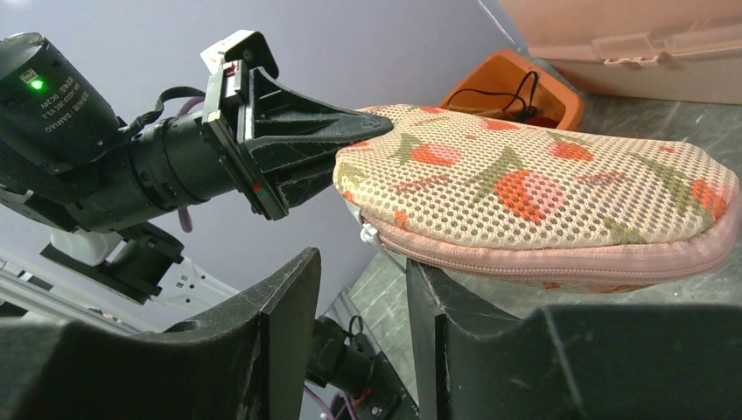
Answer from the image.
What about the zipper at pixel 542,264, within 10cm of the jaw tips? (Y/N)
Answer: Y
